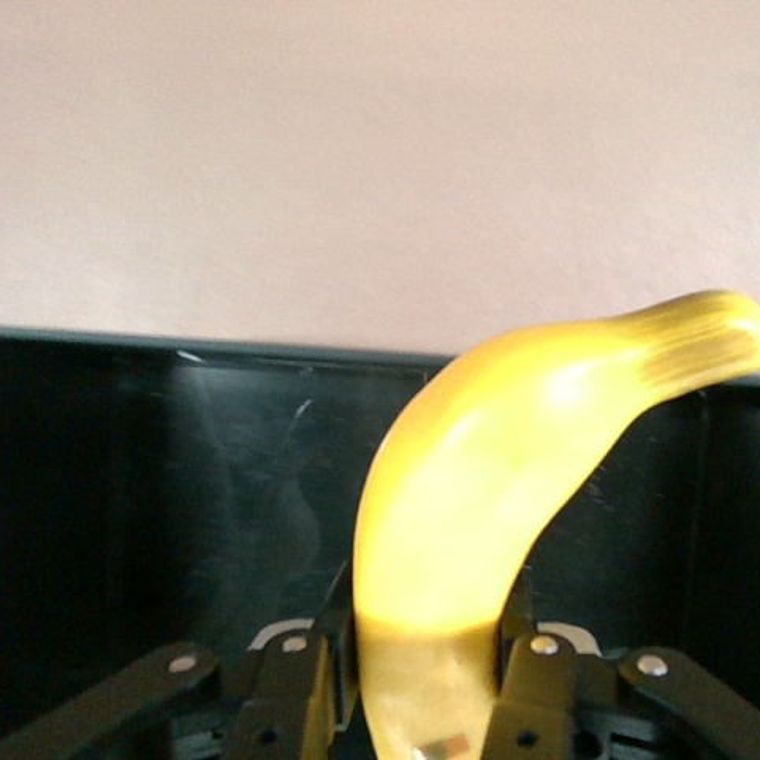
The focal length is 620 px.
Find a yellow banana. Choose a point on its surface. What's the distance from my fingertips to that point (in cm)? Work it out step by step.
Where the fingertips would meet: at (433, 618), depth ≈ 16.4 cm
Yellow banana: at (493, 447), depth ≈ 11.3 cm
Ahead = object depth − fingertip depth = 11.3 − 16.4 = -5.1 cm
Right of the fingertips ≈ 1.4 cm
Down from the fingertips ≈ -5.1 cm
Total distance = √(ahead² + right² + down²) = √((-5.1)² + 1.4² + (-5.1)²) = 7.3 cm
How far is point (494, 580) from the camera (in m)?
0.121
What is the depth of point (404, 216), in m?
0.303
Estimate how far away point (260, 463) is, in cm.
31.0
